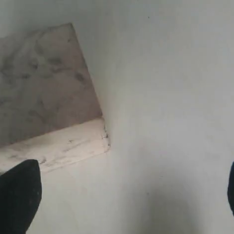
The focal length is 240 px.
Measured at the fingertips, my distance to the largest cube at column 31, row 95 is 77 millimeters.
